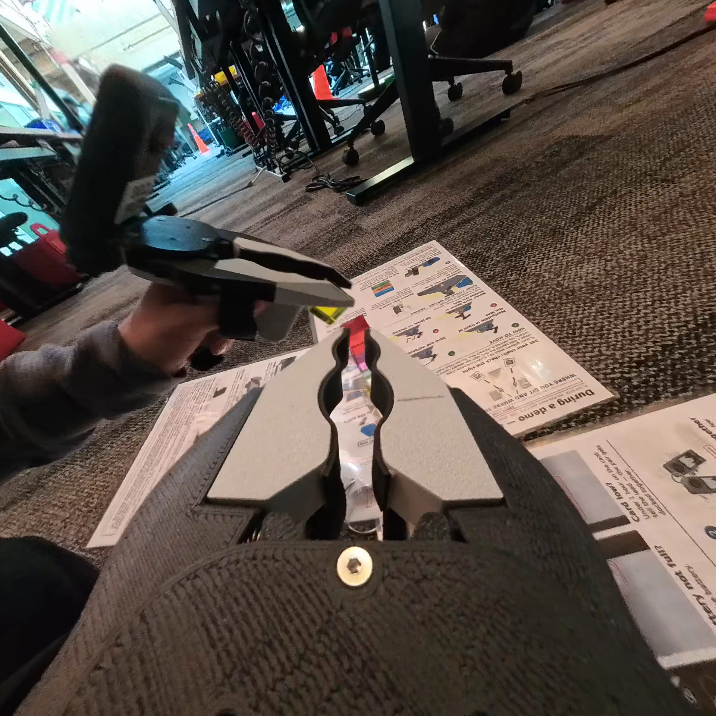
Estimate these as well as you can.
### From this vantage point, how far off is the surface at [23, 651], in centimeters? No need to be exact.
approximately 20 cm

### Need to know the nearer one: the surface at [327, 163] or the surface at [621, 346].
the surface at [621, 346]

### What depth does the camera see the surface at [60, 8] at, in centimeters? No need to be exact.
approximately 395 cm

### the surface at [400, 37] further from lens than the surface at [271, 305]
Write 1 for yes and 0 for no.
1

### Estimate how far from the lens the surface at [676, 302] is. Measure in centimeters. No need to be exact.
approximately 33 cm

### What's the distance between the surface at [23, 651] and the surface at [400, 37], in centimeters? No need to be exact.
approximately 117 cm

